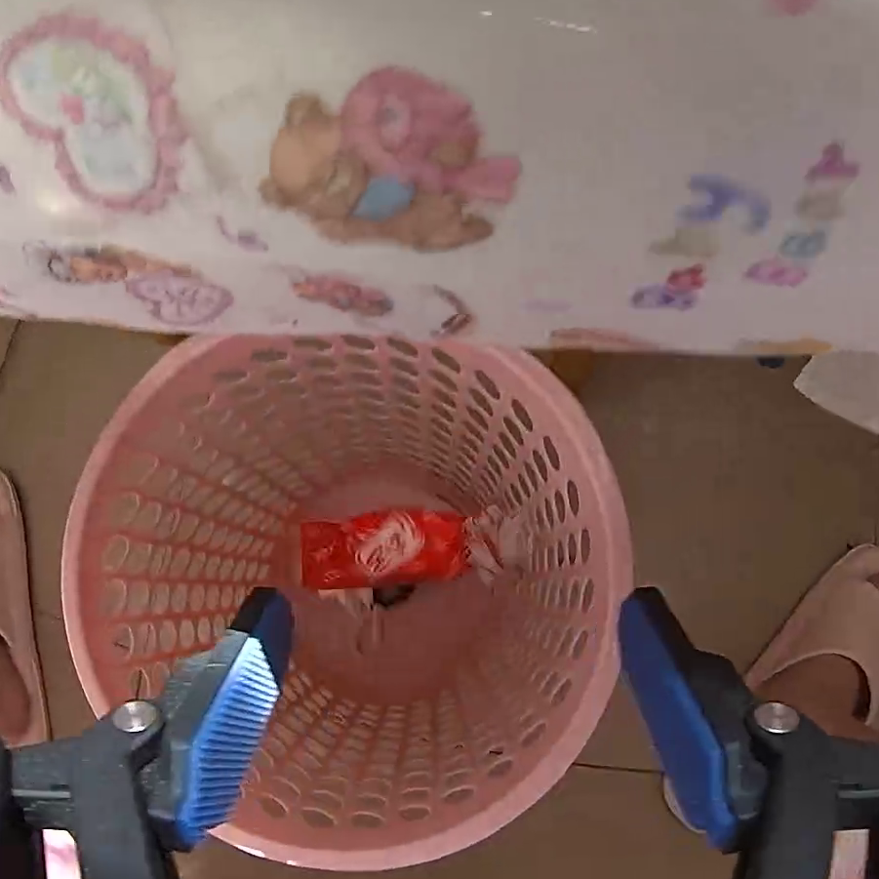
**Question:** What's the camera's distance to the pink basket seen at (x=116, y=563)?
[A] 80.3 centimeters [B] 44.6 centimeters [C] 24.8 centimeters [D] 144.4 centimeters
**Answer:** [C]

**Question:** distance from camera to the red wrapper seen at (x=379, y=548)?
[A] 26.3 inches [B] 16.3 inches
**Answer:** [B]

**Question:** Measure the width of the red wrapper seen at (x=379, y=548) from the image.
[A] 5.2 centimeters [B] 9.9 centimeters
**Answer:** [A]

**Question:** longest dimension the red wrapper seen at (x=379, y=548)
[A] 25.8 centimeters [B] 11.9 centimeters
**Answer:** [B]

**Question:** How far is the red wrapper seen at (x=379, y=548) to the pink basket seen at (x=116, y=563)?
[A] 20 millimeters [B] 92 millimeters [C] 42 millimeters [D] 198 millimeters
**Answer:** [D]

